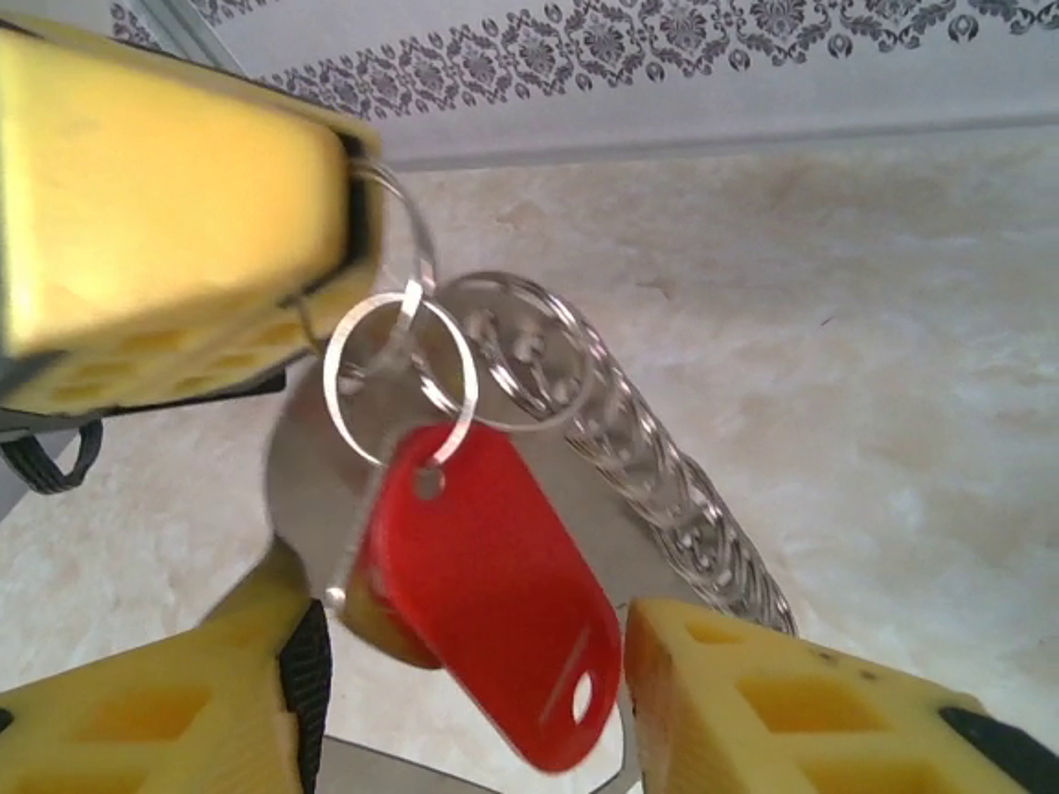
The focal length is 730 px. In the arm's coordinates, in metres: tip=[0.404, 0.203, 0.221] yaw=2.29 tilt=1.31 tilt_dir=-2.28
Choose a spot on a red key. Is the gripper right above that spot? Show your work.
Red key: at (482, 583)
Where the gripper would land: (476, 633)
Gap right in the image ≈ 0.009 m
Gap up in the image ≈ -0.004 m
Image right, in the arm's axes = (cos(yaw), sin(yaw)) = (cos(2.29), sin(2.29)) = (-0.659, 0.752)
Image up, in the arm's axes = (-sin(yaw), cos(yaw)) = (-0.752, -0.659)
Move = gap right × image right + gap up × image up = 0.009 × (-0.659, 0.752) + (-0.004) × (-0.752, -0.659) = (-0.003, 0.009) m
Goal = tip + move = (0.404, 0.203) + (-0.003, 0.009) = (0.401, 0.212) m
Distance to move = √((-0.003)² + 0.009²) = 0.009 m
Lined up (within 0.02 m)? 0.009 < 0.02, so yes
